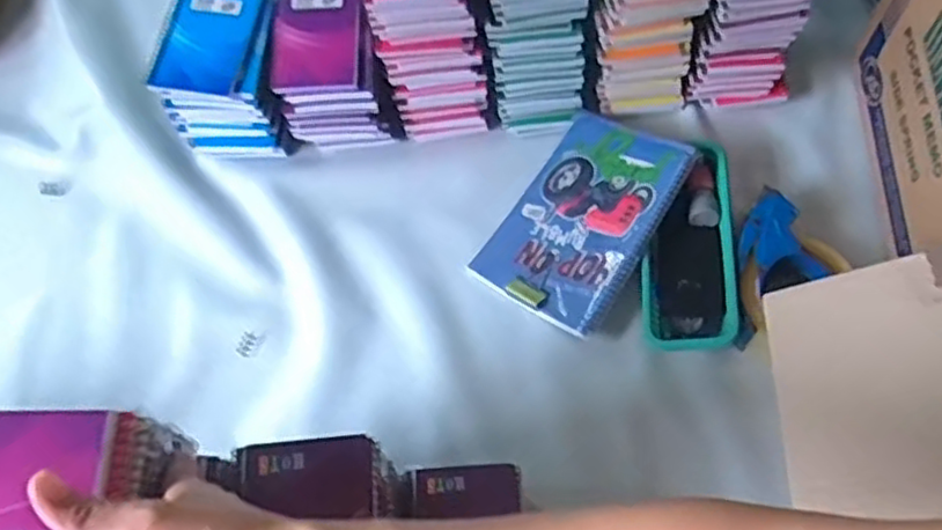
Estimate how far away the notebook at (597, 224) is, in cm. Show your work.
Opposite edges: (642, 132), (525, 307)
Physical size ≈ 21.5 cm
Size in pixels = √((642 - 525)² + (307 - 132)²) = 211 px
Focal length ≈ 760 px
Distance = focal length · physical size / size in pixels = 760 · 21.5 / 211 = 77.4 cm
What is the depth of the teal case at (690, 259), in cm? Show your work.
Opposite edges: (695, 143), (714, 350)
Physical size ≈ 20.8 cm
Size in pixels = √((714 - 695)² + (350 - 143)²) = 208 px
Distance = focal length · physical size / size in pixels = 760 · 20.8 / 208 = 76.0 cm
